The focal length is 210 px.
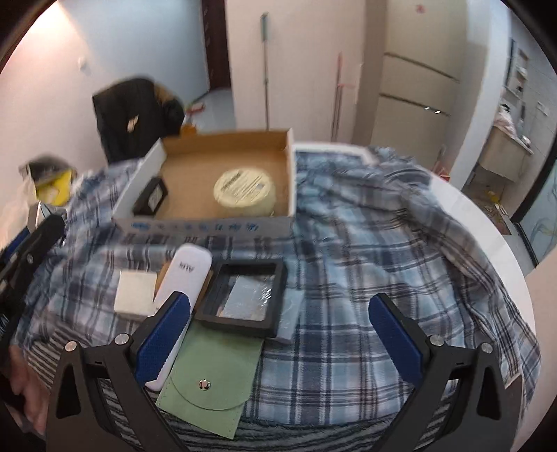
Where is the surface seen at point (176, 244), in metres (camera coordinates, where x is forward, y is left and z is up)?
(0.224, 0.115, -0.014)

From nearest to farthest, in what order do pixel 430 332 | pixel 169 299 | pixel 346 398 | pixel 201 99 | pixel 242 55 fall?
pixel 169 299 < pixel 346 398 < pixel 430 332 < pixel 242 55 < pixel 201 99

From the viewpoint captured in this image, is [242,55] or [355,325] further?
[242,55]

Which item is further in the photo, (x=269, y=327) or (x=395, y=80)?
(x=395, y=80)

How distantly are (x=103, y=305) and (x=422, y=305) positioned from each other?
0.360 metres

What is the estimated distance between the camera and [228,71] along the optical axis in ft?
10.307

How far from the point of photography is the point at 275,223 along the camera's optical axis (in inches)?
8.83

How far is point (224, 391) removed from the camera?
129mm

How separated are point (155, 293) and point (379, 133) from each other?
1310 mm

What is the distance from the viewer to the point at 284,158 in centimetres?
33.9

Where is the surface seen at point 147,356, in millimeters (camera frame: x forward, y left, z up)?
(59, 48, -46)

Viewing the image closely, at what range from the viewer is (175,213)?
0.275 meters

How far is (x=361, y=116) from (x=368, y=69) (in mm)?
357

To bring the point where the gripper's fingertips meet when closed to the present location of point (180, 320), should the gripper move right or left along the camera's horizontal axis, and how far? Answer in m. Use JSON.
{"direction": "left", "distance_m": 0.049}

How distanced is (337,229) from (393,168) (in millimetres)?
169

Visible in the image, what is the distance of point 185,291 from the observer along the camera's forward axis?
17.1 cm

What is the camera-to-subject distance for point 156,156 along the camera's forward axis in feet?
1.044

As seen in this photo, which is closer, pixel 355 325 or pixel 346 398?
pixel 346 398

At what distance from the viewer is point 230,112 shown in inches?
98.17

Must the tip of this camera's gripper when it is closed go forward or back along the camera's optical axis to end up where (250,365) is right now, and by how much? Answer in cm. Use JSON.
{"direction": "forward", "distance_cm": 1.9}

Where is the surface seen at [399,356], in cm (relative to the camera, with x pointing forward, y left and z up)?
(6.5, -4.9, -5.0)

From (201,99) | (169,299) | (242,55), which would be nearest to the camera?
(169,299)

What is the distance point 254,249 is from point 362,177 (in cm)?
18.4

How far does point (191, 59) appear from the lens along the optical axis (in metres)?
2.496

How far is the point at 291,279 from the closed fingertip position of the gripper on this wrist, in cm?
8.2

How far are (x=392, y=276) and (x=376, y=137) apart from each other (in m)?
1.178

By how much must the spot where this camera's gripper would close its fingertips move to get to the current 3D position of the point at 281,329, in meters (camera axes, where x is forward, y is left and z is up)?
(0.032, -0.002, -0.043)
